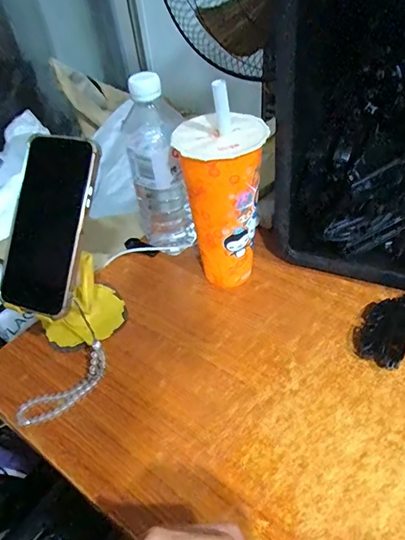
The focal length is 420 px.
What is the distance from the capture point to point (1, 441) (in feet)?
2.307

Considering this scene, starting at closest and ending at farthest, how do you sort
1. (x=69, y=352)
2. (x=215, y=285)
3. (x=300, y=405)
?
(x=300, y=405) → (x=69, y=352) → (x=215, y=285)

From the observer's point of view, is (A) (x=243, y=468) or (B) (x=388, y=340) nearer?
(A) (x=243, y=468)

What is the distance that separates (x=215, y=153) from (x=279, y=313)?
0.614 ft

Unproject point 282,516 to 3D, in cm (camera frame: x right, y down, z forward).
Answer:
(6.0, 18.5, 31.5)

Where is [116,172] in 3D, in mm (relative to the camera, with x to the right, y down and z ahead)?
(-225, -255, 1100)

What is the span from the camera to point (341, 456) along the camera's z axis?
343 mm

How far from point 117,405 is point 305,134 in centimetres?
31.8

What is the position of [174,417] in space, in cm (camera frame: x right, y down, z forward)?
(-2.5, 13.4, 38.2)

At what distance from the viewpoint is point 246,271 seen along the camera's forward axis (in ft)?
1.598

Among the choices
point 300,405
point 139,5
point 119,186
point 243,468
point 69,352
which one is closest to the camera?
point 243,468

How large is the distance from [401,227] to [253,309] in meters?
0.182

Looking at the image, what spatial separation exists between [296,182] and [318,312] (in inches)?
5.52

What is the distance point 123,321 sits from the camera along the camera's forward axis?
1.543ft

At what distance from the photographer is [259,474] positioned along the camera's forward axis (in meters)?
0.339

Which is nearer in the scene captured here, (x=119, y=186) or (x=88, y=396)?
(x=88, y=396)

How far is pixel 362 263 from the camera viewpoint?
470 mm

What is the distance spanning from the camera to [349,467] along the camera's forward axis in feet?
1.102

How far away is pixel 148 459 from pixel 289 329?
18.9 centimetres

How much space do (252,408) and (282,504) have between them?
81mm

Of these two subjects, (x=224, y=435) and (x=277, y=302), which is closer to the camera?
(x=224, y=435)

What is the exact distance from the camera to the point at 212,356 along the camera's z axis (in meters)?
0.423

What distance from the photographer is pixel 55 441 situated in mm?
374
